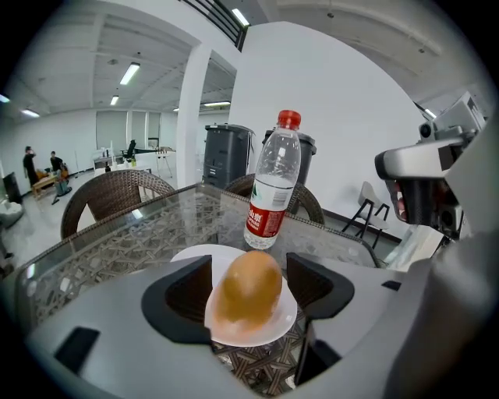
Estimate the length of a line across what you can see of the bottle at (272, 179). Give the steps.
Real span ~ 6.0 cm
Endpoints: (255, 175), (295, 184)
Apparent span = sqrt((295 - 255)**2 + (184 - 175)**2) = 41 px
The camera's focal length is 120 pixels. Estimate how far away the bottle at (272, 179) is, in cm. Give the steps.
Distance = focal length * real span / apparent span = 120 * 6.0 / 41 = 17.6 cm
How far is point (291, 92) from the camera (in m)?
1.40
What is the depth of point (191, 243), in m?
0.20
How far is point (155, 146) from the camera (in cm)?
449.4
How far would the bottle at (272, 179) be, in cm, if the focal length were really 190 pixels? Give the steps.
Distance = focal length * real span / apparent span = 190 * 6.0 / 41 = 27.8 cm
